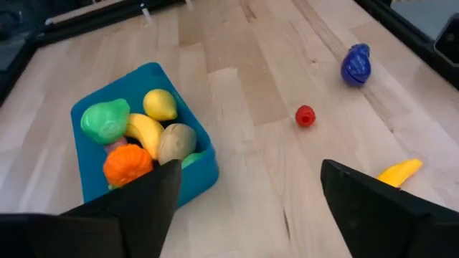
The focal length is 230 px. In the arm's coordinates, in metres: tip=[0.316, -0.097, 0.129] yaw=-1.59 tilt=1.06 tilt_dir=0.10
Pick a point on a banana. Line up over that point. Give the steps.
Banana: at (145, 129)
Where the gripper would land: (274, 243)
Gap right in the image ≈ -0.137 m
Gap up in the image ≈ 0.128 m
Image right, in the arm's axes = (cos(yaw), sin(yaw)) = (cos(-1.59), sin(-1.59)) = (-0.019, -1.000)
Image up, in the arm's axes = (-sin(yaw), cos(yaw)) = (1.000, -0.019)
Move = gap right × image right + gap up × image up = -0.137 × (-0.019, -1.000) + 0.128 × (1.000, -0.019) = (0.131, 0.135) m
Target = tip + move = (0.316, -0.097) + (0.131, 0.135) = (0.447, 0.038) m
Distance to move = √(0.131² + 0.135²) = 0.188 m
Lined up to begin with (within 0.02 m)? 0.188 ≥ 0.02, so no
